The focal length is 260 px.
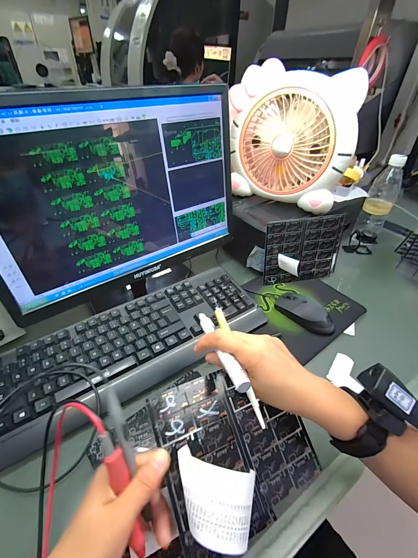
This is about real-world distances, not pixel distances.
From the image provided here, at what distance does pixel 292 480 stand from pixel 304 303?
0.286 meters

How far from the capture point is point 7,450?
31.4cm

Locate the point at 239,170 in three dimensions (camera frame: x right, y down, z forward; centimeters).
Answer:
(7.3, -25.9, 61.8)

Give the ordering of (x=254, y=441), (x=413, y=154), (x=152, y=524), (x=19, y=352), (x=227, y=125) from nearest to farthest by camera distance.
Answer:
(x=152, y=524) → (x=254, y=441) → (x=19, y=352) → (x=227, y=125) → (x=413, y=154)

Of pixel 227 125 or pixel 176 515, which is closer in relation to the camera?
pixel 176 515

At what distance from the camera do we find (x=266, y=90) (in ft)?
1.664

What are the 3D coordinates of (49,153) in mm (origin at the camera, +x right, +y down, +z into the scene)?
(-210, -165, 341)

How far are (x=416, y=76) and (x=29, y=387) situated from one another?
2.044m

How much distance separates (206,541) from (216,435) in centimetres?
8.0

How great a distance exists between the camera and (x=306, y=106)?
0.566 metres

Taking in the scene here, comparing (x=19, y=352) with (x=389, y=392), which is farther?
(x=19, y=352)

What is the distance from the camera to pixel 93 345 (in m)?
0.406

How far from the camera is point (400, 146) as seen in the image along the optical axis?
1.500m

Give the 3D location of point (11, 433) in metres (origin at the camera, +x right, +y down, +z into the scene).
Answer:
(-0.244, 0.191, 0.320)

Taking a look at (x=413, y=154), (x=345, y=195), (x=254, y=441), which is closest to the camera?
(x=254, y=441)

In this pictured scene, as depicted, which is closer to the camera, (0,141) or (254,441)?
(254,441)

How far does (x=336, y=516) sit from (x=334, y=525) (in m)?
0.015

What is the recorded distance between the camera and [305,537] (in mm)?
278

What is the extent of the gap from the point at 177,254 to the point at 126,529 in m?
0.404

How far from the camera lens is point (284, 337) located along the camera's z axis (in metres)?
0.470

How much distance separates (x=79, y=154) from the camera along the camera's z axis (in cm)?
36.0

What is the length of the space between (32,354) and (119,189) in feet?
0.928

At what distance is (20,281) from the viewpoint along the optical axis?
37.9cm
